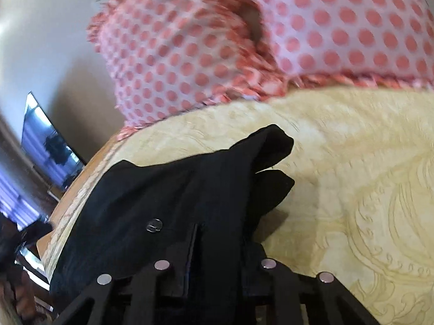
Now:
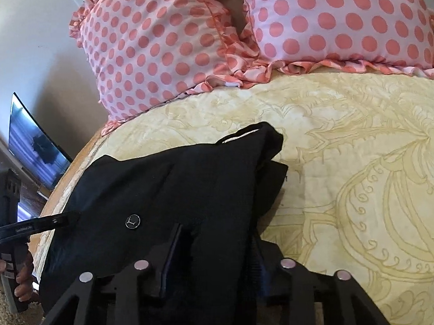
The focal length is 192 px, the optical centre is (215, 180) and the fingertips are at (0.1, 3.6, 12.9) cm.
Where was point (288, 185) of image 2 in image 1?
[303, 195]
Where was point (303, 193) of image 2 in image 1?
[317, 203]
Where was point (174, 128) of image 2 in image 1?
[193, 138]
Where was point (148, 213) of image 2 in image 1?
[167, 218]
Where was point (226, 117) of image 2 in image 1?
[244, 129]
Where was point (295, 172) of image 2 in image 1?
[310, 184]
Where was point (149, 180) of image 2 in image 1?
[170, 187]
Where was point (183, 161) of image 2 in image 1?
[201, 169]
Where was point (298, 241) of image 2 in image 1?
[311, 246]
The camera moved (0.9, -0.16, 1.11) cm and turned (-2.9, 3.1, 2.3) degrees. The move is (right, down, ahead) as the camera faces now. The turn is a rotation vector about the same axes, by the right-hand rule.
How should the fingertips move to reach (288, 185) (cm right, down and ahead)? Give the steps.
Same point in image 1: (303, 195)
Lens distortion: small
Without the rotation = (303, 195) rotated by (2.9, -3.1, -2.3) degrees = (291, 182)
Shift in x = 291 - 288 = 3 px, too small to triangulate
Depth by eye ≈ 14.0 cm
Right of the camera ≈ 5.7 cm
Down from the camera ≈ 0.4 cm
Offset = (right, down, depth) - fingertips = (5.7, 0.4, 14.0) - (0.1, 3.6, 12.9) = (5.6, -3.2, 1.1) cm
Would closing now pinch that exact spot? no
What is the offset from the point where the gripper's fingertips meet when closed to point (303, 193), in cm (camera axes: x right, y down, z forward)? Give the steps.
Same point in image 1: (317, 203)
Lens distortion: too large to triangulate
Depth by eye ≈ 13.0 cm
Right of the camera ≈ 6.5 cm
Down from the camera ≈ 1.0 cm
Offset = (right, down, depth) - fingertips = (6.5, 1.0, 13.0) - (0.1, 3.6, 12.9) = (6.4, -2.6, 0.1) cm
Would closing now pinch that exact spot? no
